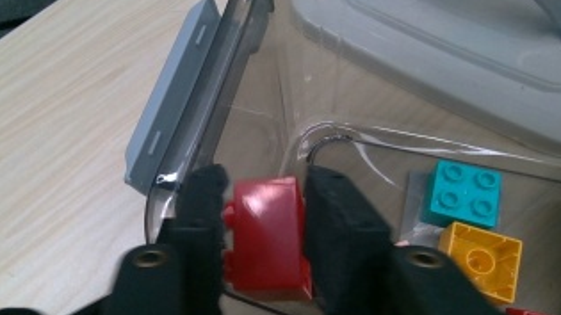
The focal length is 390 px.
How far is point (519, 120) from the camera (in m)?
0.23
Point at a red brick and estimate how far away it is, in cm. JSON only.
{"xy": [264, 237], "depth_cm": 9.8}
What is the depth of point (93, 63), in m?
0.32
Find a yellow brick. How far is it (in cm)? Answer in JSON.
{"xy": [481, 260], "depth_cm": 19.4}
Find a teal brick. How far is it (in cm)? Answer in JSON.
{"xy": [465, 191], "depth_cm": 20.7}
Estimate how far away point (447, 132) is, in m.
0.24
